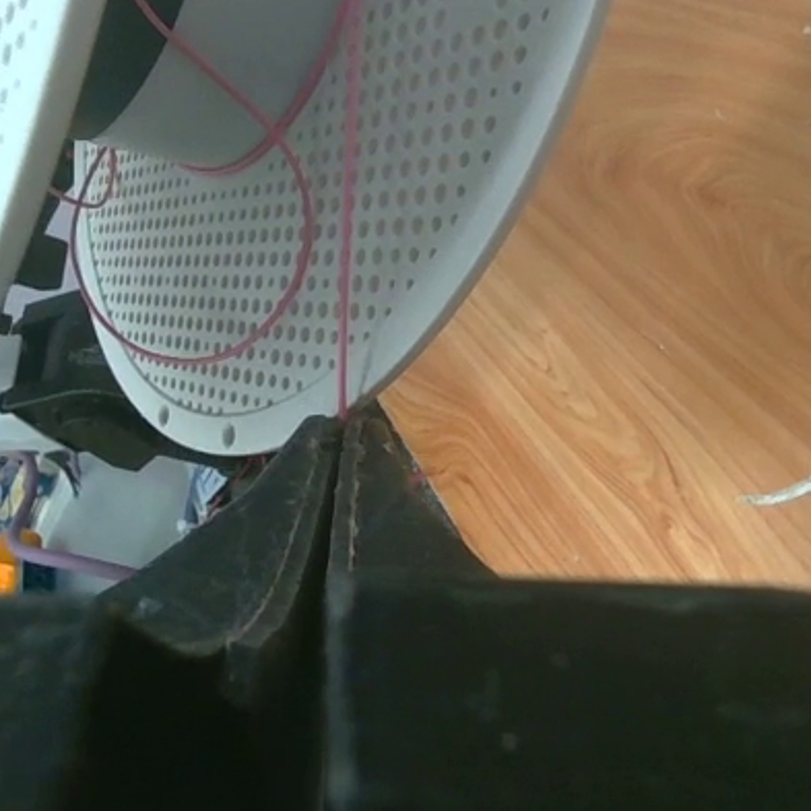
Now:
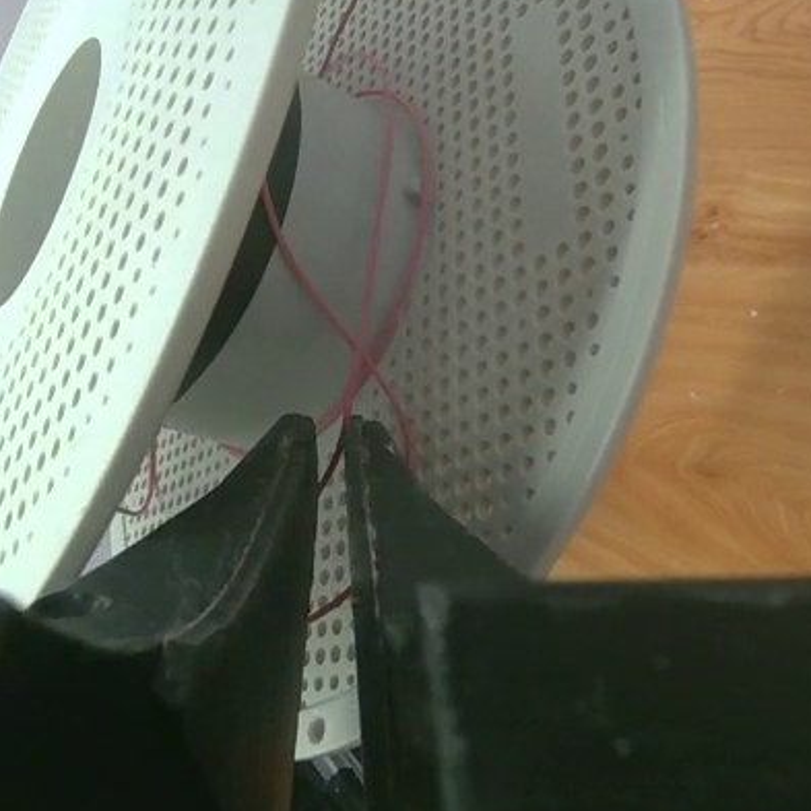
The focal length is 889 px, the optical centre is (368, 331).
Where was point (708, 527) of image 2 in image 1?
[693, 252]
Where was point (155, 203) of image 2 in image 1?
moved
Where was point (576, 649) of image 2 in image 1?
on the gripper
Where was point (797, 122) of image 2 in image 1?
out of view
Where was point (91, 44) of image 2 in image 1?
out of view
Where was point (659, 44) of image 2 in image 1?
out of view
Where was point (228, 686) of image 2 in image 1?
on the gripper
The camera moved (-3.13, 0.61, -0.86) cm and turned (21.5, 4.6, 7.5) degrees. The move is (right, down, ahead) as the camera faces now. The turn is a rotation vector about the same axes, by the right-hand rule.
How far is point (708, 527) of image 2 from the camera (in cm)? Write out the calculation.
Same point in image 1: (693, 252)
Lens distortion: small
Corrected for the turn = (693, 252) rotated by (-21.5, -4.6, -7.5) degrees = (631, 551)
Disparity in x = 631 − 708 = -77 px
Pixels from centre = 631 − 368 = 263 px
Depth = (focal length × move right − pixels from centre × move ahead) / disparity = (889 × (-3.13) − 263 × (-0.86)) / (-77) = (-2782.57 − (-226.18)) / (-77) = -2556.39 / (-77) = 33.2 cm
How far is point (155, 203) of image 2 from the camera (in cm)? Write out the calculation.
Same point in image 1: it moved, so can't triangulate
Depth by eye ≈ 11.5 cm
